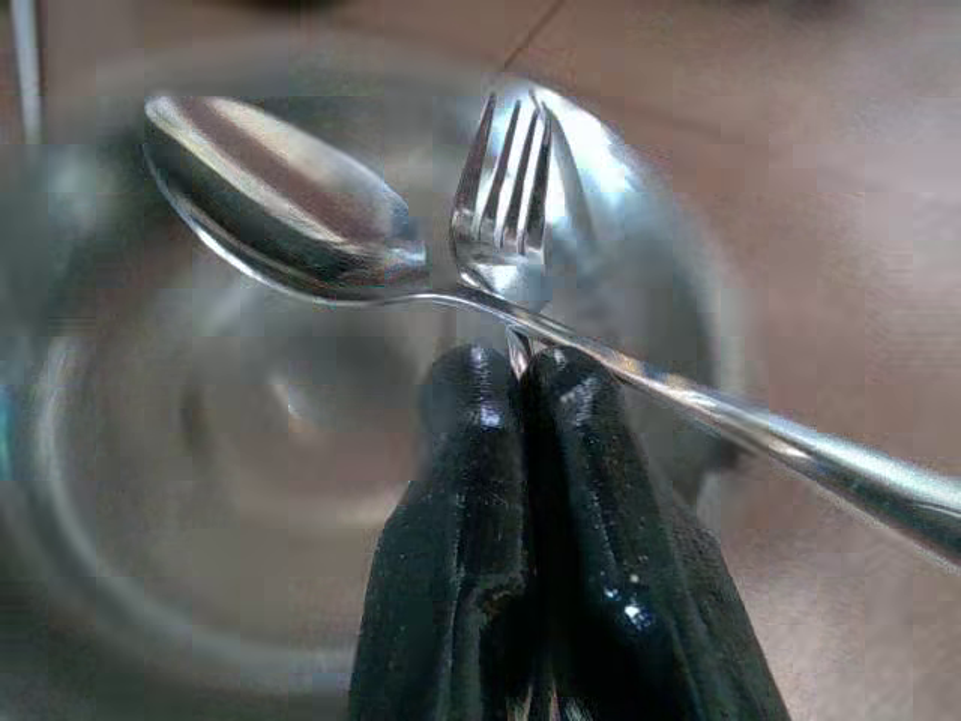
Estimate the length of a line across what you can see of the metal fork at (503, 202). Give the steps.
Real size ≈ 2.0 cm
Edges: (454, 202), (544, 202)
Size in the image = 544 - 454 = 90 px
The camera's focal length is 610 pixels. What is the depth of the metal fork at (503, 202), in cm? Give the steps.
Distance = focal length · real size / size in the image = 610 · 2.0 / 90 = 13.6 cm
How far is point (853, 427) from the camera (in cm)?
15.5
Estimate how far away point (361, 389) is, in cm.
14.5
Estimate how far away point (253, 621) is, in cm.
12.0
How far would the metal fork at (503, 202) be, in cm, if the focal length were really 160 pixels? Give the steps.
Distance = focal length · real size / size in the image = 160 · 2.0 / 90 = 3.6 cm
